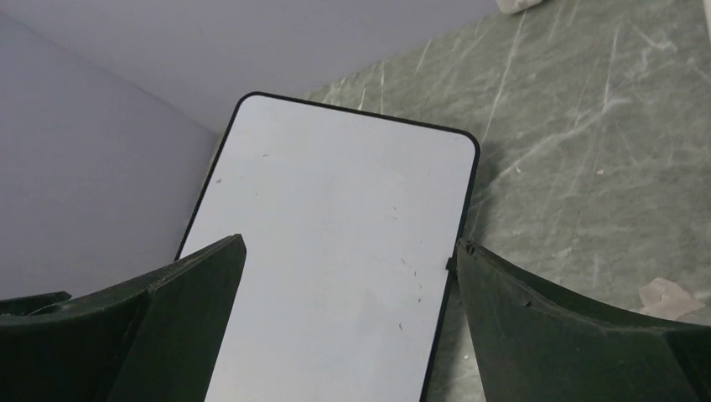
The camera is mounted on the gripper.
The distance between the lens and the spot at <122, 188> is 31.8 inches.
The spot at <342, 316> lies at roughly 14.5 inches from the camera.
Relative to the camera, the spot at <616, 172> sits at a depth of 13.1 inches.
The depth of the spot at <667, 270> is 11.2 inches.
